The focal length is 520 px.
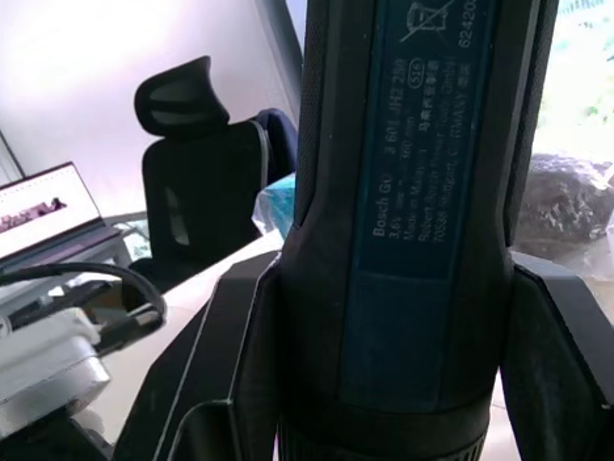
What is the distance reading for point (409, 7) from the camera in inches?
2.45

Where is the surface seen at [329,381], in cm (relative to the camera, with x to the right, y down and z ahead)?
(0.4, 2.3, 7.7)

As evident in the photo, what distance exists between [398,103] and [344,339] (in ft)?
0.11

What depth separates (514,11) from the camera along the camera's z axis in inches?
2.40

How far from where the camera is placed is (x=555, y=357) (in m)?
0.06

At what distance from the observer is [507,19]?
6.1 centimetres

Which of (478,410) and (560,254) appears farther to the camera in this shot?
(560,254)

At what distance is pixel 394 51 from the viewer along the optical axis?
63mm

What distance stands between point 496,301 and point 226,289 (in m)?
0.04

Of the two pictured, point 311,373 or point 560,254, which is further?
point 560,254

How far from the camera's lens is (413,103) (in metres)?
0.06

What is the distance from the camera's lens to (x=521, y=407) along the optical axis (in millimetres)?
74

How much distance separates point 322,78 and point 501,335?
46mm

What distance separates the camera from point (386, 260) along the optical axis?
2.75 inches

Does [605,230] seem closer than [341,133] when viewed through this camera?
No

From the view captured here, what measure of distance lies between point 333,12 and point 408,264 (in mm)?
34

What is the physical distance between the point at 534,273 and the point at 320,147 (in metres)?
0.04

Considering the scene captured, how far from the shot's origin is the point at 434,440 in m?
0.08

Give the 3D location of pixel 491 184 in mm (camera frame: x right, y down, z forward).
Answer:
(24, -6, 66)

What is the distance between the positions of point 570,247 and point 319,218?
0.42m

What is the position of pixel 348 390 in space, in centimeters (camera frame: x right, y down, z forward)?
(0.6, 2.4, 7.6)
